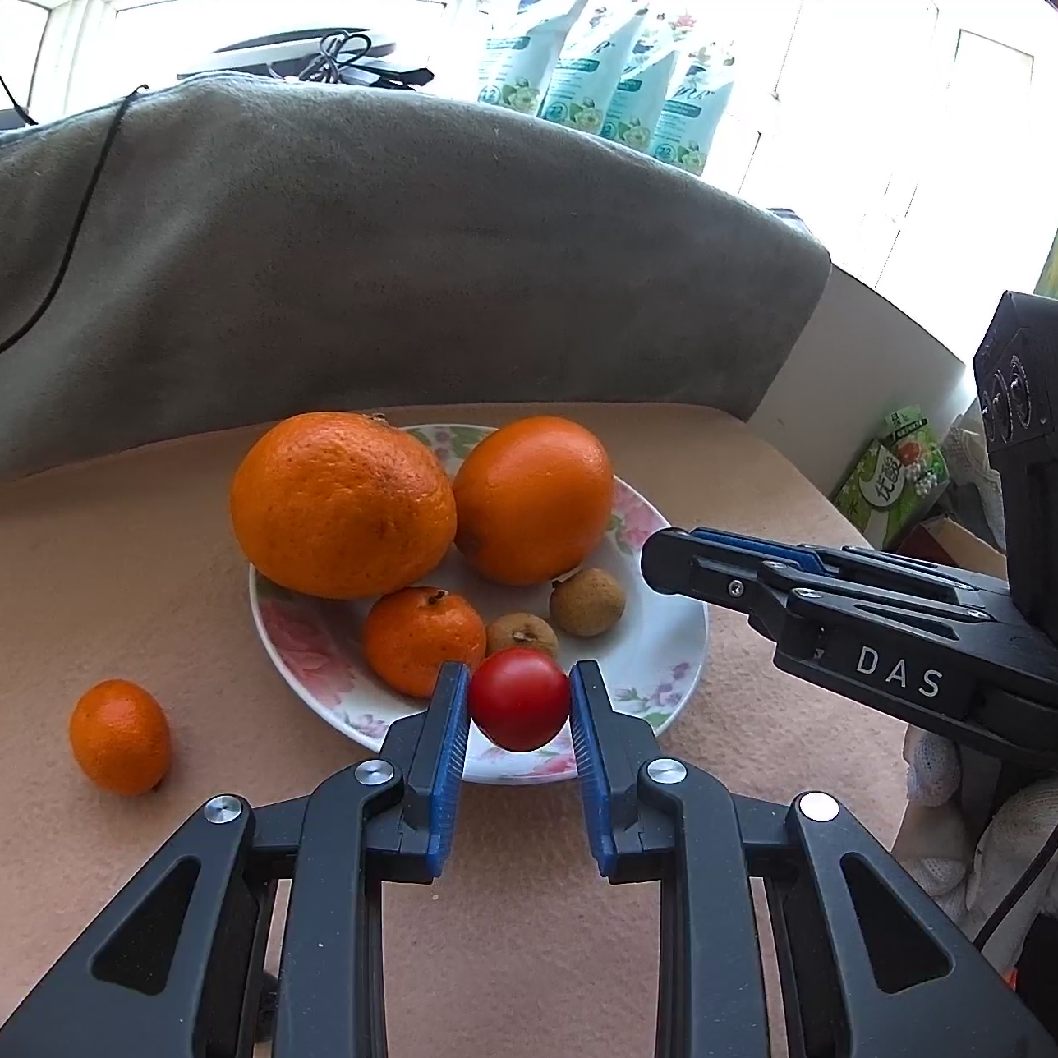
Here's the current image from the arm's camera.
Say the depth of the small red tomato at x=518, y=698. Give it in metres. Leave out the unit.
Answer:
0.110
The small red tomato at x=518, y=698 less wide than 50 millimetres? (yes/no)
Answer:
Yes
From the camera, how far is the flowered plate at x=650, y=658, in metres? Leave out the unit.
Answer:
0.185
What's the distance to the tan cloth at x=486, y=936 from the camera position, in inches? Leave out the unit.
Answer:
4.6
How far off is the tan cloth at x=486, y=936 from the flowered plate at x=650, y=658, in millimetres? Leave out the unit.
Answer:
116
